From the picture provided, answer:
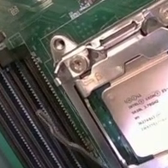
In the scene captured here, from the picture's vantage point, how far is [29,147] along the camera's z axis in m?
0.180

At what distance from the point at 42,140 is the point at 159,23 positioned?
0.083m

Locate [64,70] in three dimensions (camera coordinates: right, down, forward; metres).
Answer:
(-0.009, -0.006, 0.163)

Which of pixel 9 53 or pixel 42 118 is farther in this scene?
pixel 42 118

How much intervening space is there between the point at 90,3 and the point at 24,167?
3.70 inches

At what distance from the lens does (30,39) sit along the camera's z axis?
0.165 m

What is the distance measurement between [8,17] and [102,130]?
7.2 cm

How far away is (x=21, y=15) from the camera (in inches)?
6.42

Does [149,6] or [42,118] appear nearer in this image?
[149,6]

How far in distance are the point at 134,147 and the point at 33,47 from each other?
69 millimetres

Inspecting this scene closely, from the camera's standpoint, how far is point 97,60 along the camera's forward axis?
15.6cm

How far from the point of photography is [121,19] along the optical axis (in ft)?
0.500

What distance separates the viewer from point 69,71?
159 mm

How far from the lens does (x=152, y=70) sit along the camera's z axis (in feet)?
0.487

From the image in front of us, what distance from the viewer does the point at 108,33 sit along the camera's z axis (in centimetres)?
15.1

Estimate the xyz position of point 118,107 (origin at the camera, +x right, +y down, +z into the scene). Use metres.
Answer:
(0.016, 0.011, 0.157)

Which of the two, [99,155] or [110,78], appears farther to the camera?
[99,155]

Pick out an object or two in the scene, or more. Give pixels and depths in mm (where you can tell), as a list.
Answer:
- closed cover (98, 64): 153 mm
- thin wire lever (77, 147)
